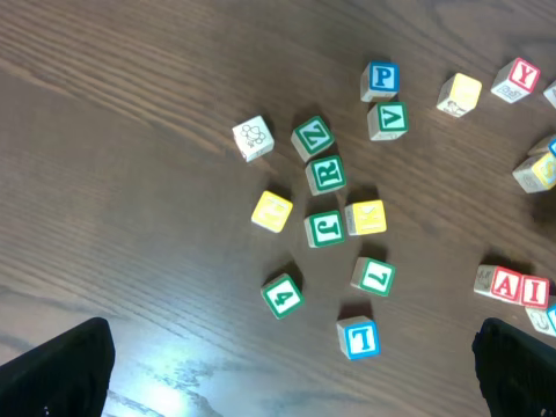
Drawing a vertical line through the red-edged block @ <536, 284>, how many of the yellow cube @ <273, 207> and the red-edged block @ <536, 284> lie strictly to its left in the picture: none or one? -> One.
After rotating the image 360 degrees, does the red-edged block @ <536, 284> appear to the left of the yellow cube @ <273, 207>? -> No.
